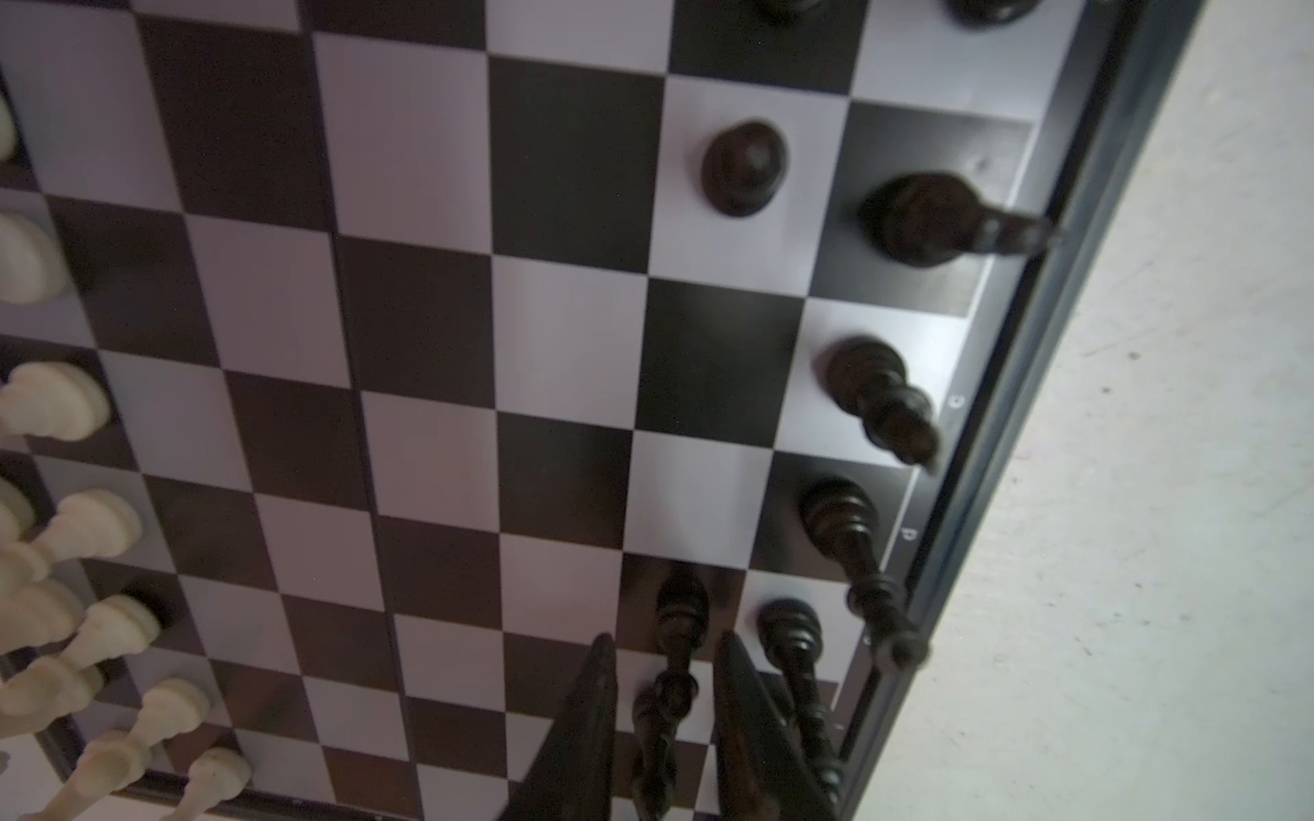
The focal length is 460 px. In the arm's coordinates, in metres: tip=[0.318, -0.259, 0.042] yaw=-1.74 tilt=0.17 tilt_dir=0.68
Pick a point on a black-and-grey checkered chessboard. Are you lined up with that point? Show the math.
Black-and-grey checkered chessboard: pixel (445, 349)
Spot straight below the gripper: (657, 665)
Offset right in the image ≈ -0.041 m
Offset up in the image ≈ 0.060 m
Image right, in the arm's axes = (cos(yaw), sin(yaw)) = (cos(-1.74), sin(-1.74)) = (-0.168, -0.986)
Image up, in the arm's axes = (-sin(yaw), cos(yaw)) = (0.986, -0.168)
Move = offset right × image right + offset up × image up = -0.041 × (-0.168, -0.986) + 0.060 × (0.986, -0.168) = (0.066, 0.030) m
New position = tip + move = (0.318, -0.259) + (0.066, 0.030) = (0.384, -0.229) m
Length of the move = √(0.066² + 0.030²) = 0.072 m
Lined up (within 0.02 m)? 0.072 ≥ 0.02, so no
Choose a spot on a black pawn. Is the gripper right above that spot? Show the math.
Black pawn: pixel (746, 195)
Spot straight below the gripper: (657, 665)
Offset right in the image ≈ 0.013 m
Offset up in the image ≈ 0.084 m
Image right, in the arm's axes = (cos(yaw), sin(yaw)) = (cos(-1.74), sin(-1.74)) = (-0.168, -0.986)
Image up, in the arm's axes = (-sin(yaw), cos(yaw)) = (0.986, -0.168)
Move = offset right × image right + offset up × image up = 0.013 × (-0.168, -0.986) + 0.084 × (0.986, -0.168) = (0.081, -0.027) m
New position = tip + move = (0.318, -0.259) + (0.081, -0.027) = (0.399, -0.286) m
Length of the move = √(0.081² + (-0.027)²) = 0.085 m
Lined up (within 0.02 m)? 0.085 ≥ 0.02, so no
